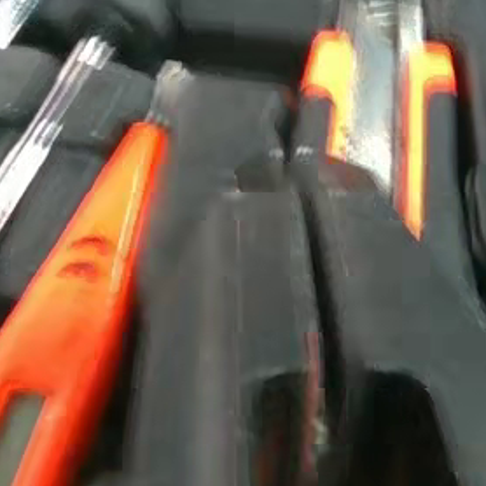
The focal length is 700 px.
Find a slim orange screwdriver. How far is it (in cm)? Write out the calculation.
Position in the image: (69, 313)
Opposite edges: (1, 329), (114, 383)
Apparent span = √((114 - 1)² + (383 - 329)²) = 125 px
Actual span ≈ 1.8 cm
Distance = focal length × actual span / apparent span = 700 × 1.8 / 125 = 10.1 cm
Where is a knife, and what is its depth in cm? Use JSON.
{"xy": [378, 91], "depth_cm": 12.9}
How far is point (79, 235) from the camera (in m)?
0.111
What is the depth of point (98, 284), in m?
0.104
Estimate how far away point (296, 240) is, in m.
0.074
